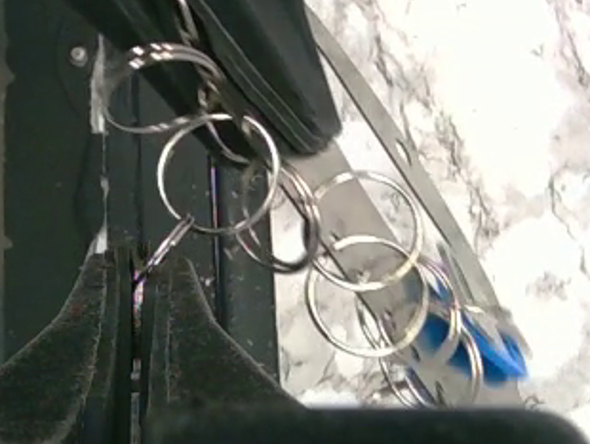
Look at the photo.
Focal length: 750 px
* **measured depth of pixel 191,58:** 14 cm
* **distance from pixel 573,252 to pixel 240,119:** 30 cm
* **pixel 185,256 depth value:** 42 cm
* **larger camera distance pixel 248,378 or pixel 248,303:** Pixel 248,303
